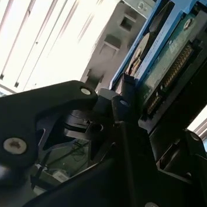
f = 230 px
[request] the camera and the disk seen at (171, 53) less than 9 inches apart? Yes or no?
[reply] Yes.
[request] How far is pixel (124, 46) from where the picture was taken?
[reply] Around 21.3 inches.
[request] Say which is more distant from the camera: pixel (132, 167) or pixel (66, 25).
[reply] Pixel (66, 25).
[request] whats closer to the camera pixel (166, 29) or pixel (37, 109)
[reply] Pixel (37, 109).
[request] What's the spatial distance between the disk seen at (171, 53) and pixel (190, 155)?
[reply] Around 2.3 inches.
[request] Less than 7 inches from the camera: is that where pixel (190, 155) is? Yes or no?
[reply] Yes.
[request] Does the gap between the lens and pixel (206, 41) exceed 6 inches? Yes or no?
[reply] No.
